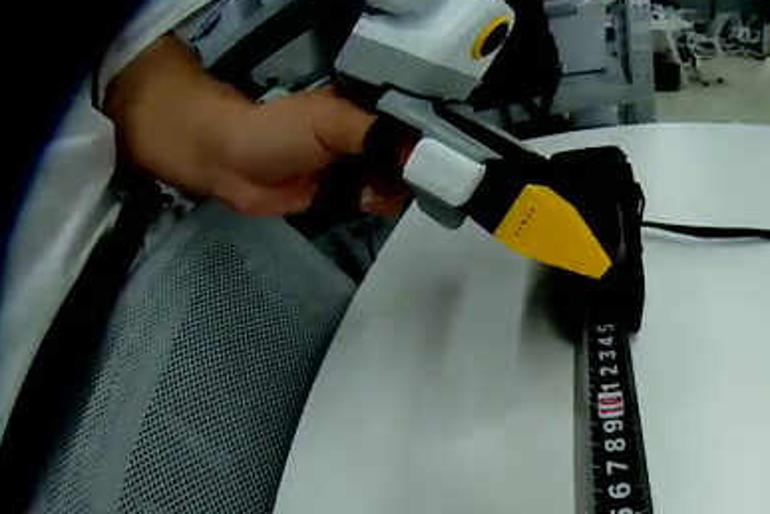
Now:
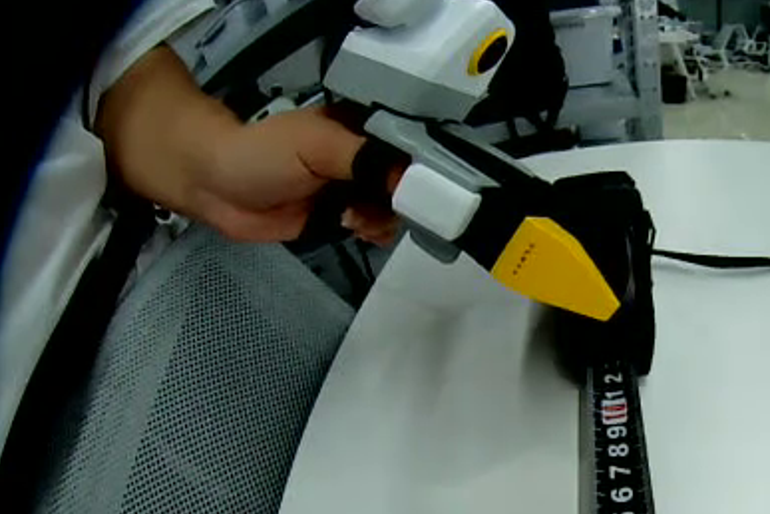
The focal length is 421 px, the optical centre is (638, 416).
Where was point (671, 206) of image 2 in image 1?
[662, 185]
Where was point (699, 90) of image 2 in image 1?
[692, 77]
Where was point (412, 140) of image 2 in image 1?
[422, 117]
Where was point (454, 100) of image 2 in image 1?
[459, 82]
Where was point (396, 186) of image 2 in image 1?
[407, 158]
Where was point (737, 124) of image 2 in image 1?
[729, 110]
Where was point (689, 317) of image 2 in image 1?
[680, 285]
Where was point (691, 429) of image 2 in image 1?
[682, 382]
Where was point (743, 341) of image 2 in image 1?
[731, 304]
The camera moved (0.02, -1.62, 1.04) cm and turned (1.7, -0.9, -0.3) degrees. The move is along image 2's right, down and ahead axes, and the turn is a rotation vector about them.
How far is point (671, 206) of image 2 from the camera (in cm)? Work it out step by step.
In image 1: (662, 185)
Lens distortion: too large to triangulate
Depth ≈ 31.8 cm
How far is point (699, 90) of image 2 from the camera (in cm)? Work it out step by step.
In image 1: (692, 77)
Lens distortion: too large to triangulate
Depth ≈ 307.1 cm
